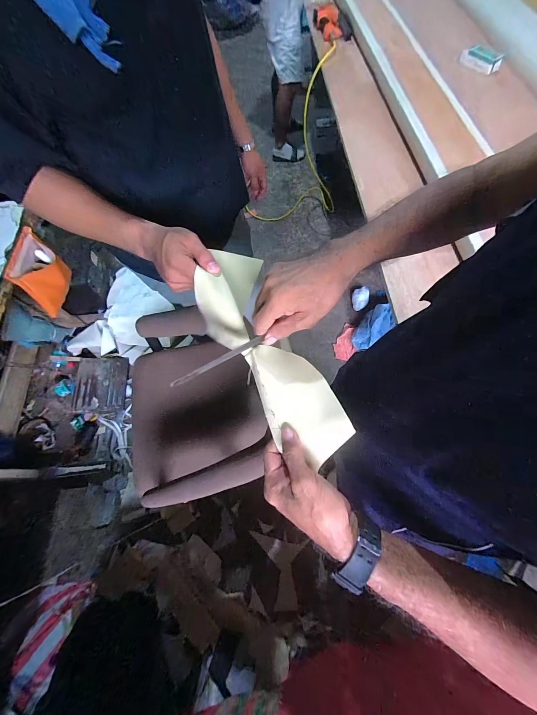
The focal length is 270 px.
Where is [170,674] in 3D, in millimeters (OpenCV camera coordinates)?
(-364, 1169, 1067)

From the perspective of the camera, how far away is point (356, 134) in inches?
39.15

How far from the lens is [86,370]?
1368mm

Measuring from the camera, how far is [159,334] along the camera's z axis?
867 mm

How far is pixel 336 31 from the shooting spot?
4.077 feet

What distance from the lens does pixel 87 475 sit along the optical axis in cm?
125.8

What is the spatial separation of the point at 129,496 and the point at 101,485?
0.449ft

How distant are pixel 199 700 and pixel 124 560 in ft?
1.688

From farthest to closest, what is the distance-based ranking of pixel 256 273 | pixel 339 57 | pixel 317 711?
pixel 339 57 → pixel 317 711 → pixel 256 273

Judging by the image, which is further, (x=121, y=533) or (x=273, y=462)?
(x=121, y=533)

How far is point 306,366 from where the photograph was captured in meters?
0.361

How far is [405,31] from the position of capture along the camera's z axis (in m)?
1.107

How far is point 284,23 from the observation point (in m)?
1.409

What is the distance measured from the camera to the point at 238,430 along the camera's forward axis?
2.727ft

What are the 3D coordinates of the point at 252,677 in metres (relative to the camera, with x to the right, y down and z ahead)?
(-0.055, 1.122, 1.014)

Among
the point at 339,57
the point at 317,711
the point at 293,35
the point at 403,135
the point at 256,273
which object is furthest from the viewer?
the point at 293,35

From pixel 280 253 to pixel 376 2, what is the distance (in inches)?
45.80

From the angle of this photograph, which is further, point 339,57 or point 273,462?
point 339,57

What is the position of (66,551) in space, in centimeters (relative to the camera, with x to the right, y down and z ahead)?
(-79.0, 75.1, 110.4)

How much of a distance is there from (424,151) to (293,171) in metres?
1.175

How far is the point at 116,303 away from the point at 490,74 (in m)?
1.980

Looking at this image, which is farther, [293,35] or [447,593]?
[293,35]

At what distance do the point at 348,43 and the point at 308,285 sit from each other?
168.1cm
